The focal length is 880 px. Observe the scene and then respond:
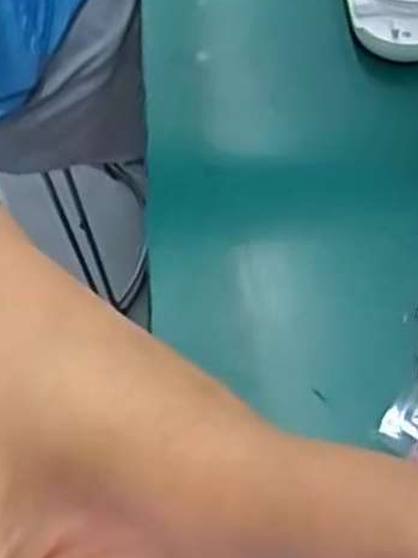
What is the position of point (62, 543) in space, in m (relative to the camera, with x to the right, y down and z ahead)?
(-0.020, 0.036, 0.130)

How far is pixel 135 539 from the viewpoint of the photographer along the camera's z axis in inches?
4.94

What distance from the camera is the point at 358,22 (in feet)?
1.365

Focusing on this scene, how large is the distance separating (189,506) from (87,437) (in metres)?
0.017

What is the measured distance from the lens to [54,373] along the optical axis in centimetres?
13.3

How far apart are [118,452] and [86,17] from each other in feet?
2.214

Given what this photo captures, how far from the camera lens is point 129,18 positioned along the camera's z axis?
737mm

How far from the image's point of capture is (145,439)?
0.126 meters

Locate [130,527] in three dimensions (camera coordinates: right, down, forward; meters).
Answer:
(-0.010, 0.033, 0.126)

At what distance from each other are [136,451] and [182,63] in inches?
12.97

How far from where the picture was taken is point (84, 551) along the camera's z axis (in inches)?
5.07

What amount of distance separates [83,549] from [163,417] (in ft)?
0.068

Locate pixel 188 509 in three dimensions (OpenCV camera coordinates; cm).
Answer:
(-0.3, 3.0, 12.2)

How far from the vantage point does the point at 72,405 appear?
13.0 centimetres

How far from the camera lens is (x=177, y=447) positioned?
4.92 inches

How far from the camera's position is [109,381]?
0.132m
